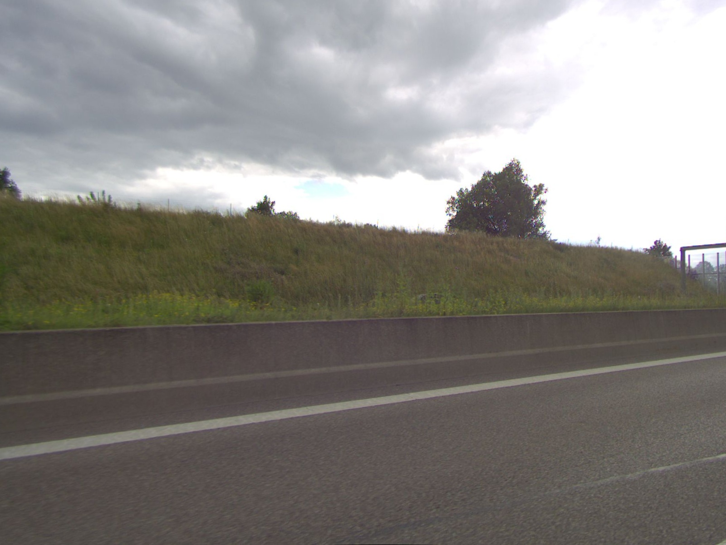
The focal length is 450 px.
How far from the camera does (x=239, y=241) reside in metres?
40.1

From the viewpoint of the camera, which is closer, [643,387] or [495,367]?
[643,387]

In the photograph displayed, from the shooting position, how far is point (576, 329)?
841 centimetres

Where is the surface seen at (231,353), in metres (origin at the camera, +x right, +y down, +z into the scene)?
(-1.58, 0.94, 5.47)

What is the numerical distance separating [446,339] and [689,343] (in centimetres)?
717

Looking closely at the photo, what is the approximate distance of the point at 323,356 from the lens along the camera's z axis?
19.7 ft

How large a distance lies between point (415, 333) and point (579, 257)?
199 feet

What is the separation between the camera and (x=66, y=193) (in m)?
38.1

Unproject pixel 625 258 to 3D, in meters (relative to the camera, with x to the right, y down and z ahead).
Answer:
(40.31, -2.06, 66.53)

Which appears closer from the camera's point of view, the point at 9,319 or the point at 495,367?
the point at 9,319

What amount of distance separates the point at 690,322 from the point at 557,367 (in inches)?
220

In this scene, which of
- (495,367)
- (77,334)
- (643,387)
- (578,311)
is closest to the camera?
(77,334)

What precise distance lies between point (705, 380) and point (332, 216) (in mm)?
43833

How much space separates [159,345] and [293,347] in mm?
1541

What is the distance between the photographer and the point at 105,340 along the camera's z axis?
4.92 m

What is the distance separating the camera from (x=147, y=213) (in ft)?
130

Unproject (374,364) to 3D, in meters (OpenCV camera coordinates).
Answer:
(0.16, 1.24, 6.28)

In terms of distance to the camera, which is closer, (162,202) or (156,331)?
(156,331)

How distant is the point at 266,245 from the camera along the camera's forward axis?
40.5 metres

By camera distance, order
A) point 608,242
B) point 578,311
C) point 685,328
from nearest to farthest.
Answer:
point 578,311
point 685,328
point 608,242

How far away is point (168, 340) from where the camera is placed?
518cm

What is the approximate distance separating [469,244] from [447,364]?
4765 cm

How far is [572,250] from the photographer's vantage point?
6228 cm
